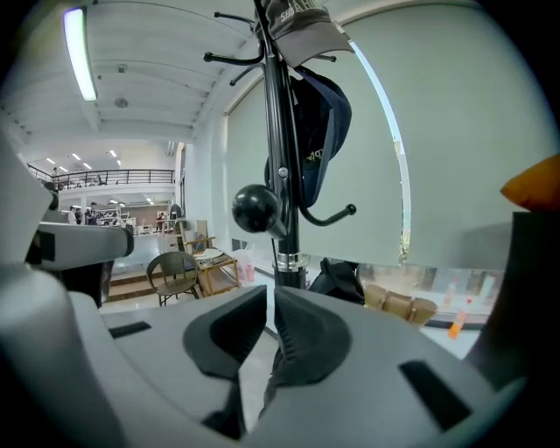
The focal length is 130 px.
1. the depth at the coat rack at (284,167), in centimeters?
15.5 centimeters
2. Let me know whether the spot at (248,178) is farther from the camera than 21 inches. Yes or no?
yes
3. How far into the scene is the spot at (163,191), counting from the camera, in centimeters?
515.1 centimeters
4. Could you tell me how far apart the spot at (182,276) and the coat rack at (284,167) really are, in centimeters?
176.4 centimeters
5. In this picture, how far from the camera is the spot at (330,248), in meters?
0.769 meters
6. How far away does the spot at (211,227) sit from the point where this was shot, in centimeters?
163.4 centimeters
